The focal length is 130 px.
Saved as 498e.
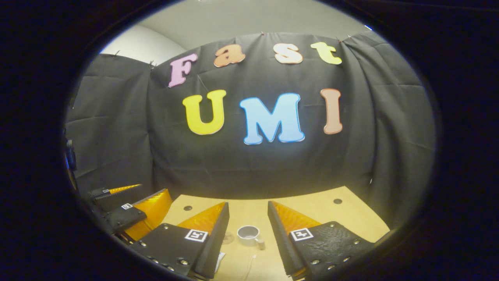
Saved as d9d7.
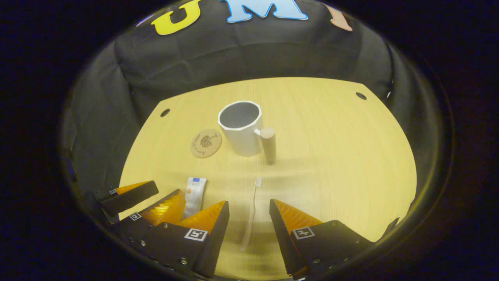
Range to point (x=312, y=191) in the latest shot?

About 20.5 centimeters

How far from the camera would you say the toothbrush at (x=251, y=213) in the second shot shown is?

About 20.7 centimeters

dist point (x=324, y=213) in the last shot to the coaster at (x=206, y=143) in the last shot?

About 31.5 centimeters

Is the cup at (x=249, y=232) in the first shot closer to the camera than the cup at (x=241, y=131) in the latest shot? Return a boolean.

False

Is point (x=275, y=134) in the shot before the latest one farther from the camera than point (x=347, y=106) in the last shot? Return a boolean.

True

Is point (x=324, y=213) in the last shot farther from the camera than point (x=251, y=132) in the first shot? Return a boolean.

False

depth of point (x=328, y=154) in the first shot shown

About 65.1 centimeters

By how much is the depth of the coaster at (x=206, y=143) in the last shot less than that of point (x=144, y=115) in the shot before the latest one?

56.5 centimeters

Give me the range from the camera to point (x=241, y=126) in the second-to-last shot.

About 72.7 centimeters

